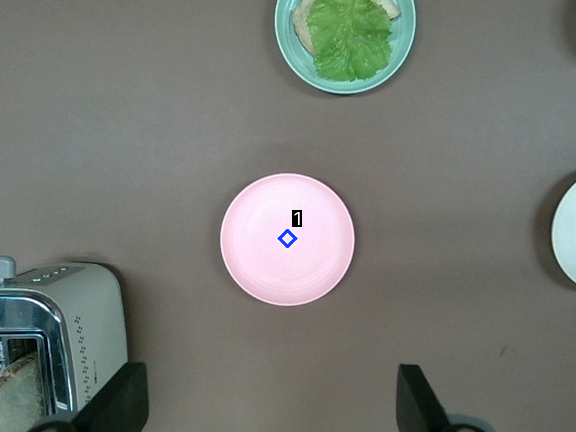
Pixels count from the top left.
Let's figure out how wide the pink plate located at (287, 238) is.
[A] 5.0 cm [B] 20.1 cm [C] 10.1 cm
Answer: B
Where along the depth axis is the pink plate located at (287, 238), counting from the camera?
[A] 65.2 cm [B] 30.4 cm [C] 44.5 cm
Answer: A
